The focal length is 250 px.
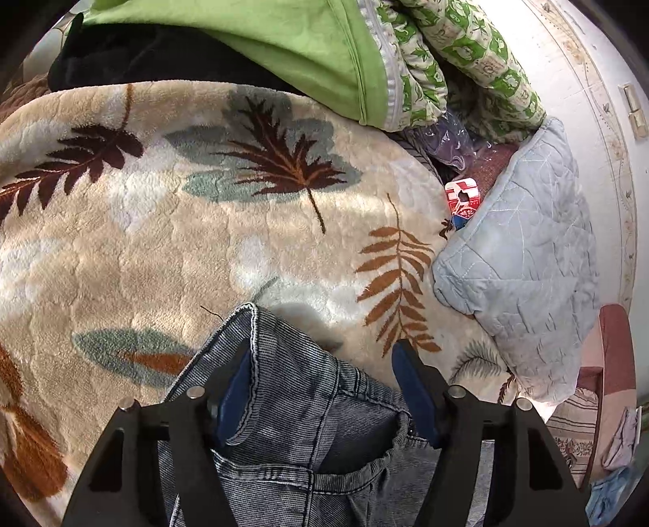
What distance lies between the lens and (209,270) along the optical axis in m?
0.14

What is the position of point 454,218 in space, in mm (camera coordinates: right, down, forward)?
(211, -97, 353)

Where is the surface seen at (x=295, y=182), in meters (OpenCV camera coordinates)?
(-0.023, -0.078, 0.191)

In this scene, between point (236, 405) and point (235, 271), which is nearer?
point (236, 405)

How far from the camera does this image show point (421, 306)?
0.25m

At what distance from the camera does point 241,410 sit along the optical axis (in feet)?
0.27

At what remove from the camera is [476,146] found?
1.153ft

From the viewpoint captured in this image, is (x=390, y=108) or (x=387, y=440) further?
(x=390, y=108)

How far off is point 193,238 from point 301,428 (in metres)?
0.13

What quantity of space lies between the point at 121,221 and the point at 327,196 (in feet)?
0.54

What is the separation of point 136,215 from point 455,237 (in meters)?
0.35

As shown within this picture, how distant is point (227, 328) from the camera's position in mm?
122

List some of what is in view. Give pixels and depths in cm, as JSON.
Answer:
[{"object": "leaf blanket", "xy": [162, 243], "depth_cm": 12.2}, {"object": "jeans", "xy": [308, 410], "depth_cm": 12.6}]

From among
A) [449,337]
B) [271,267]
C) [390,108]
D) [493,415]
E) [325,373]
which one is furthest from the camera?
[449,337]

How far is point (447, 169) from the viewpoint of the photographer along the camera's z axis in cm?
35.8

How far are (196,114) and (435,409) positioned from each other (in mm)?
208

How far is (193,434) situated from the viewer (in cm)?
5.5

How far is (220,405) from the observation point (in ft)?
0.22
